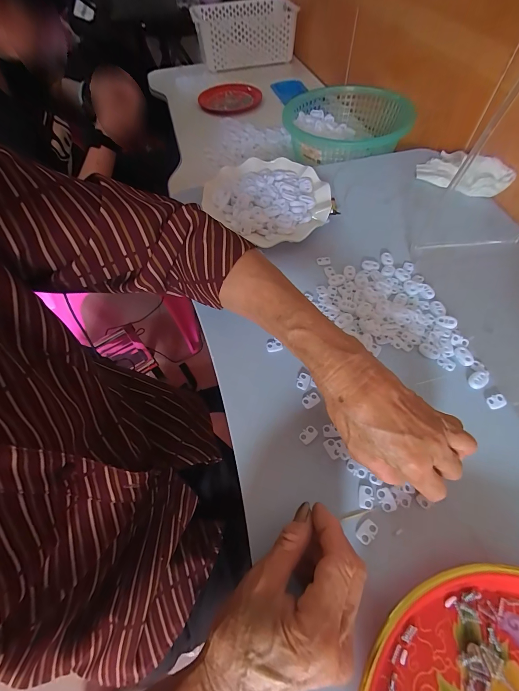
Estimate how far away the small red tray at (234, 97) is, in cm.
83.7
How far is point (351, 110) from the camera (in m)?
0.569
